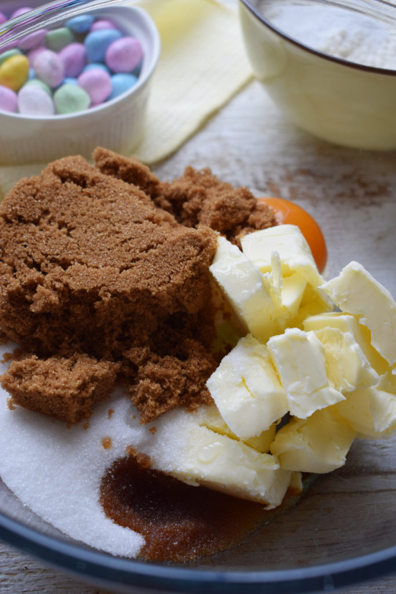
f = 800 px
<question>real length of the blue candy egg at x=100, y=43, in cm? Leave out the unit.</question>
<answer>1.7</answer>
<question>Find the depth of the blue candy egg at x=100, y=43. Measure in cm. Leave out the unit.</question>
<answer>34.2</answer>
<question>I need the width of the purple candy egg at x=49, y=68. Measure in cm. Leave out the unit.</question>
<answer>1.2</answer>
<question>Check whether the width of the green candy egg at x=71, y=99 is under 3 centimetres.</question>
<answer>Yes.</answer>
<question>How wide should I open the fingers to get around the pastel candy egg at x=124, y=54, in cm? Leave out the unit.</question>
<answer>1.4</answer>
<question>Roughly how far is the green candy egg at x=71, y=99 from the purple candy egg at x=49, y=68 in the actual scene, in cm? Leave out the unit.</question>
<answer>1.6</answer>
